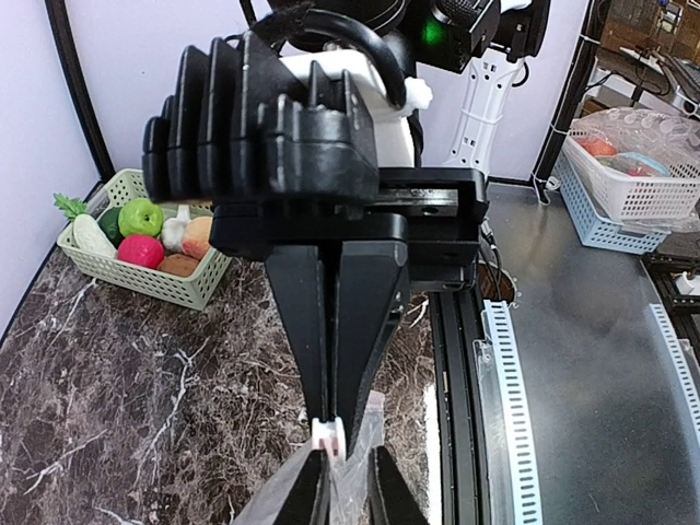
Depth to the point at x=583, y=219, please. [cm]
63.5 cm.
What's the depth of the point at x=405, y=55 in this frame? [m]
I'd estimate 0.161 m.
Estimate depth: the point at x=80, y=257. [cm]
The camera is 50.8 cm from the point at x=80, y=257.
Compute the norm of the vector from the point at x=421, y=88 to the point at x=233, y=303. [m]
About 0.494 m, straight-line.
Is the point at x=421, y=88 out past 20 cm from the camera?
Nope.
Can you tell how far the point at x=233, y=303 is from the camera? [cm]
Roughly 53.4 cm from the viewpoint.
